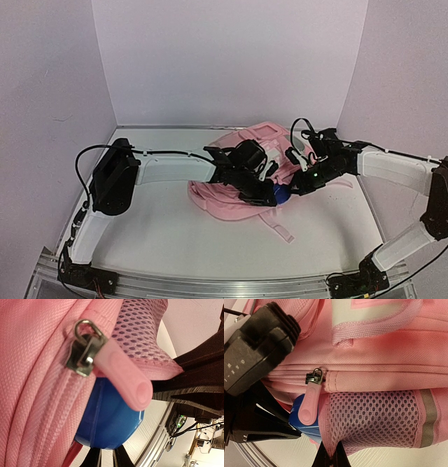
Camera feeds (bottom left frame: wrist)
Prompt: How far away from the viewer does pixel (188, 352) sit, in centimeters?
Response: Depth: 5.9 cm.

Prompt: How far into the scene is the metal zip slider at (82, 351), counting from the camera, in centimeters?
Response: Approximately 3.4 cm.

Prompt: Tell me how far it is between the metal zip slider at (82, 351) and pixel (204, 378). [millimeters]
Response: roughly 60 mm

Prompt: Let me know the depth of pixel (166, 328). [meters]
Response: 0.368 m.

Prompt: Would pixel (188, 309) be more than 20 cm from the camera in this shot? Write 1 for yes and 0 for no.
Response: 1

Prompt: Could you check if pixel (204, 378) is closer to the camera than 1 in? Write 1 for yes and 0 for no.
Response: 0

